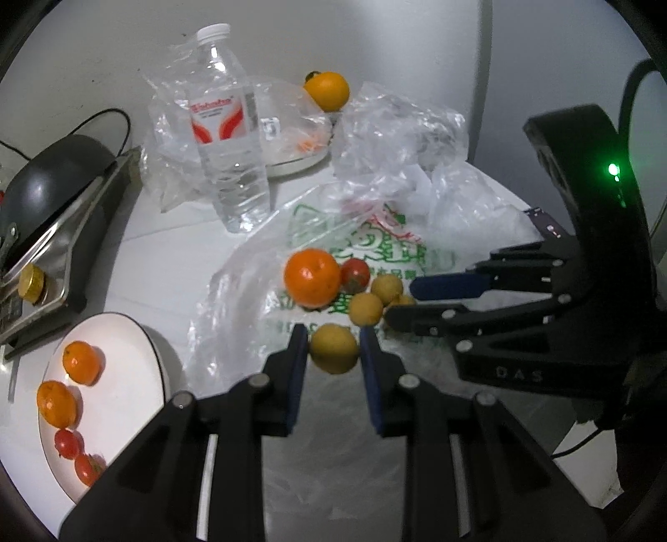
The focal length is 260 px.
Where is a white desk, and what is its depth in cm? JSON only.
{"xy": [167, 267], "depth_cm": 24.1}
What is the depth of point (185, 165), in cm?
26.6
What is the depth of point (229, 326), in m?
0.146
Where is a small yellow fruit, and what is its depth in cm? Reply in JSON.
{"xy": [334, 348], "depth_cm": 11.4}
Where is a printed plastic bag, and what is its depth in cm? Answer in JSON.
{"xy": [367, 246], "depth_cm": 25.3}
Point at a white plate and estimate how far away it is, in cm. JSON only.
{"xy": [125, 375], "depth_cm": 14.5}
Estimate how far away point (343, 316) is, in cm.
19.8
